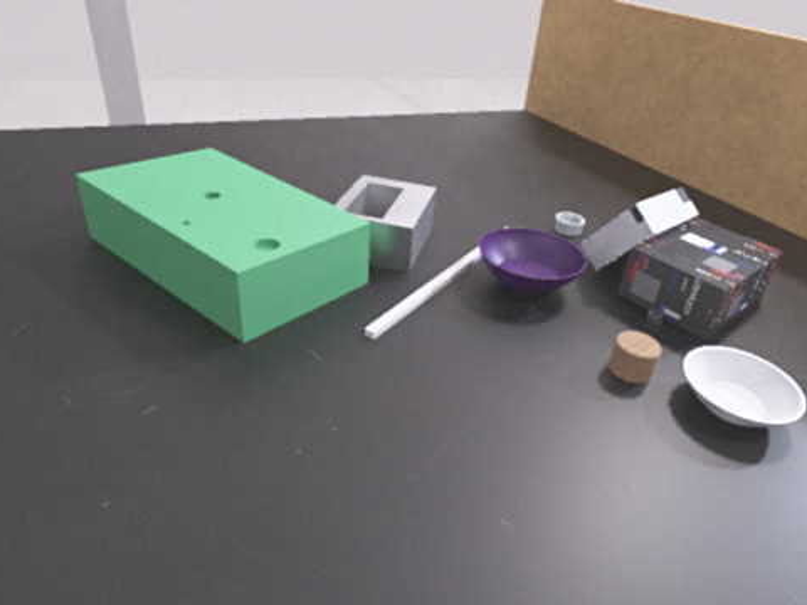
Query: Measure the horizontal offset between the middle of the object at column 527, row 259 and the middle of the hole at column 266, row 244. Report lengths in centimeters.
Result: 22.9
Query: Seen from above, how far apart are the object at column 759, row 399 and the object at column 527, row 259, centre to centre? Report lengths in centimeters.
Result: 20.3
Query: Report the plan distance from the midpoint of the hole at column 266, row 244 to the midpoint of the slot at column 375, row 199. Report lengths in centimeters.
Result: 15.0
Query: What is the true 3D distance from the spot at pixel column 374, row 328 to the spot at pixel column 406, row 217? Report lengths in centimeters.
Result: 12.9
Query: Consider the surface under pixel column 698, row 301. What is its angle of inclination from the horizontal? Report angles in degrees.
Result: 90
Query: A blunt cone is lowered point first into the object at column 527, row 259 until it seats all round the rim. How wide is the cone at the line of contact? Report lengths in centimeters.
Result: 9.6
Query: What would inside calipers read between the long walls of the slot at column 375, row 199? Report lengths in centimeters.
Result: 3.7
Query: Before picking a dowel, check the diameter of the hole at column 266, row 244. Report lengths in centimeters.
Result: 2.0
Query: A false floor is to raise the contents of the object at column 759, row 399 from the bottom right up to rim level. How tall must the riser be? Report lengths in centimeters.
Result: 1.9
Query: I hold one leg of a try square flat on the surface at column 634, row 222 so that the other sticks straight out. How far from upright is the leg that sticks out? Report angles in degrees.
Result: 89
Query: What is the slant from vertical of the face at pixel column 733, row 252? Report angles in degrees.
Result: 90
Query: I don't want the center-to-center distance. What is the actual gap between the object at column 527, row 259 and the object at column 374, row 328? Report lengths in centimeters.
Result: 1.8
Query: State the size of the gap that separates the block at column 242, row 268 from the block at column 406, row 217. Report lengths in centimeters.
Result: 0.6
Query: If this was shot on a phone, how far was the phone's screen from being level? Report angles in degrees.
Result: 57
